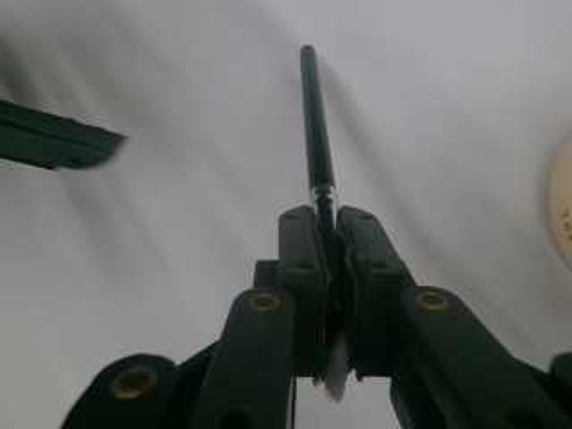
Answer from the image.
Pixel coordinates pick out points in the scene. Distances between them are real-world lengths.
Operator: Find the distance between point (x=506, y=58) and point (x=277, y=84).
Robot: 11 centimetres
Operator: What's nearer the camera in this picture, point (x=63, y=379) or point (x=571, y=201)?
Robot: point (x=571, y=201)
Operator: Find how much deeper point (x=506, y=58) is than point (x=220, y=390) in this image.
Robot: 13 centimetres
